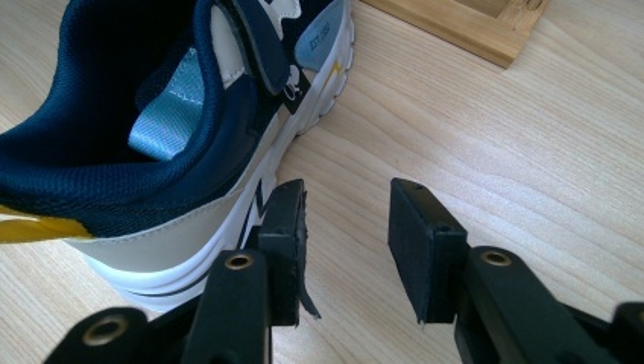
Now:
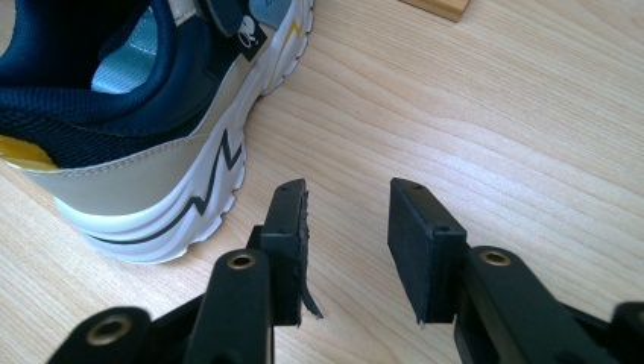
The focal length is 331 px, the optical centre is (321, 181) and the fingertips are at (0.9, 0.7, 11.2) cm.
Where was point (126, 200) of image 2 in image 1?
[159, 260]
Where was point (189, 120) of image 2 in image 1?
[227, 181]
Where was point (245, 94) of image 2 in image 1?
[282, 140]
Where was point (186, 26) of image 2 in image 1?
[233, 87]
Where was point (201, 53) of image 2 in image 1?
[246, 113]
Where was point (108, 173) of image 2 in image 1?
[143, 240]
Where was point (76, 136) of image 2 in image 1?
[115, 213]
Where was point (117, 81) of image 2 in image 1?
[156, 136]
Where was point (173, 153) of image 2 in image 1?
[209, 214]
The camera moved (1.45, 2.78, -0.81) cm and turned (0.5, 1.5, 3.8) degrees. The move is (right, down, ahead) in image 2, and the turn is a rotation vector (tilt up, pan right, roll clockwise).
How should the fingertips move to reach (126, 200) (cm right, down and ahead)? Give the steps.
In image 1: (159, 260)
Lens distortion: small
Without the rotation = (159, 260) rotated by (-0.5, -1.5, -3.8) degrees = (154, 275)
Shift in y = 275 - 200 = 75 px
Pixels from centre = 275 - 181 = 94 px
Depth = (focal length * move down - pixels from centre * move ahead) / shift = (331 * 2.78 - 94 * (-0.81)) / 75 = (920.18 - (-76.14)) / 75 = 996.32 / 75 = 13.3 cm
Right of the camera = (x - centre x) * depth / focal length = (126 - 321) * 13.3 / 331 = -7.8 cm
Down from the camera = (y - centre y) * depth / focal length = (200 - 181) * 13.3 / 331 = 0.8 cm
Offset = (right, down, depth) - fingertips = (-7.8, 0.8, 13.3) - (0.9, 0.7, 11.2) = (-8.7, 0.1, 2.1) cm
Would the fingertips close on that exact spot? no
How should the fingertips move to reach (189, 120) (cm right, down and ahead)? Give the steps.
In image 1: (227, 181)
Lens distortion: small
Without the rotation = (227, 181) rotated by (-0.5, -1.5, -3.8) degrees = (218, 190)
Shift in y = 190 - 120 = 70 px
Pixels from centre = 190 - 181 = 9 px
Depth = (focal length * move down - pixels from centre * move ahead) / shift = (331 * 2.78 - 9 * (-0.81)) / 70 = (920.18 - (-7.29)) / 70 = 927.47 / 70 = 13.2 cm
Right of the camera = (x - centre x) * depth / focal length = (189 - 321) * 13.2 / 331 = -5.3 cm
Down from the camera = (y - centre y) * depth / focal length = (120 - 181) * 13.2 / 331 = -2.4 cm
Offset = (right, down, depth) - fingertips = (-5.3, -2.4, 13.2) - (0.9, 0.7, 11.2) = (-6.2, -3.1, 2.0) cm
Would the fingertips close on that exact spot? no
